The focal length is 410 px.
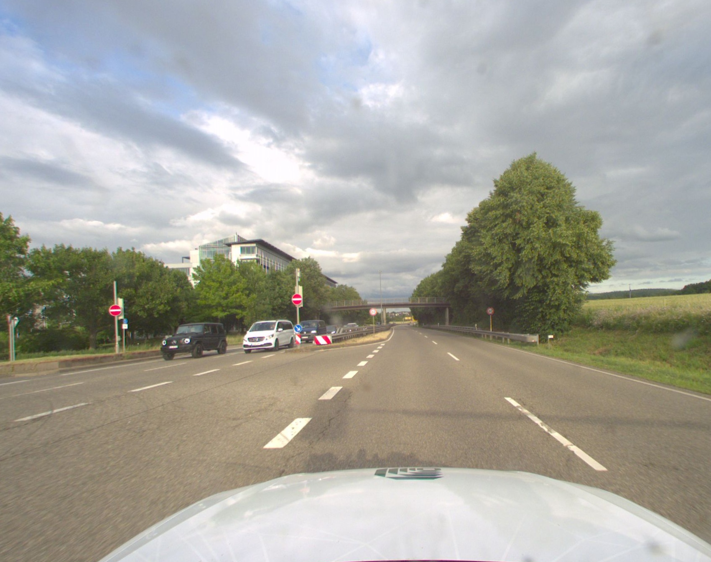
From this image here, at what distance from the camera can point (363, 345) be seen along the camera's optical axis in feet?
83.9

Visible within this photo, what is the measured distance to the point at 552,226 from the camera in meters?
27.0

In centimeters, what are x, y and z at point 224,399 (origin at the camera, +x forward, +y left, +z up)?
(837, 259, -238)

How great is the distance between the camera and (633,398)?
22.7 ft

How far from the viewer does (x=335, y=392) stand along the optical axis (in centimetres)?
869

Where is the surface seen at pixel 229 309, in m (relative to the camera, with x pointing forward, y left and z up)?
(59.62, 17.37, -4.14)

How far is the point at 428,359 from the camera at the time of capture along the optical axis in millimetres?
15801

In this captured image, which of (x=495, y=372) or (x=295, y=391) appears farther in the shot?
(x=495, y=372)

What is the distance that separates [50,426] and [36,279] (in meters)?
33.8

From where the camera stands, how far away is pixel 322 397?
319 inches

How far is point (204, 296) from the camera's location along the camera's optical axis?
58275mm

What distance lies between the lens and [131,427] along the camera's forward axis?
6.47m

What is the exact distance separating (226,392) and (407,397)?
4.22 meters

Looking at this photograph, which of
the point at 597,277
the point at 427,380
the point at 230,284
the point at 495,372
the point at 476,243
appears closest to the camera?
the point at 427,380

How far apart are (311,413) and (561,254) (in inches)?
868

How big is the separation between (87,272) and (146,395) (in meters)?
37.2

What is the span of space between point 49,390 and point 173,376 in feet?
9.98

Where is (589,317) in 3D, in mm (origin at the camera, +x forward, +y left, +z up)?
(23032, -14310, -2142)

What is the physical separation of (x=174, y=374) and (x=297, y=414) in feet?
30.2

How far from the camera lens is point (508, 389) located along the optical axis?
828cm

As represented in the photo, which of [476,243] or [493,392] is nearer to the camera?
[493,392]

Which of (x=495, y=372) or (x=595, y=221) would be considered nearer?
(x=495, y=372)

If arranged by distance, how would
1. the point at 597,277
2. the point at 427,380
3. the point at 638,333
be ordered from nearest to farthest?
the point at 427,380, the point at 638,333, the point at 597,277
